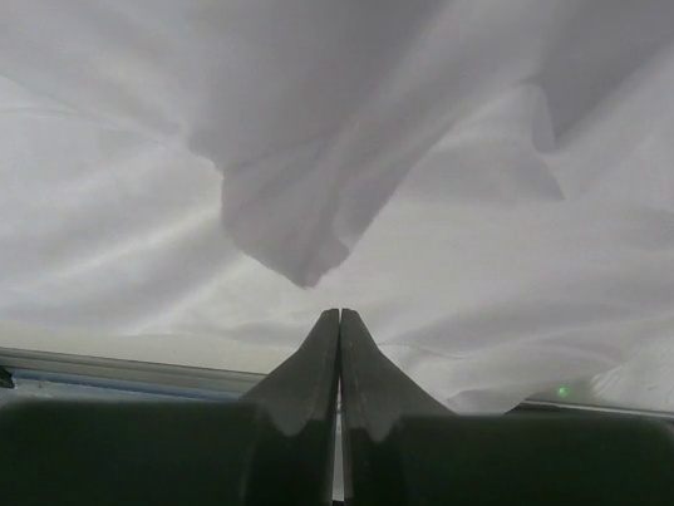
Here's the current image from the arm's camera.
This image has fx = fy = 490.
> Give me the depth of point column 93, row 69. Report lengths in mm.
162 millimeters
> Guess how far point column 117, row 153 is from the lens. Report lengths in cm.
19 centimeters
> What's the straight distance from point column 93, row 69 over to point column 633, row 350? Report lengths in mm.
301 millimeters
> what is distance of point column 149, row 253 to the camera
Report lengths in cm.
26 centimeters
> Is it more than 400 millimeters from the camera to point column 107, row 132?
no
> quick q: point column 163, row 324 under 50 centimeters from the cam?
yes
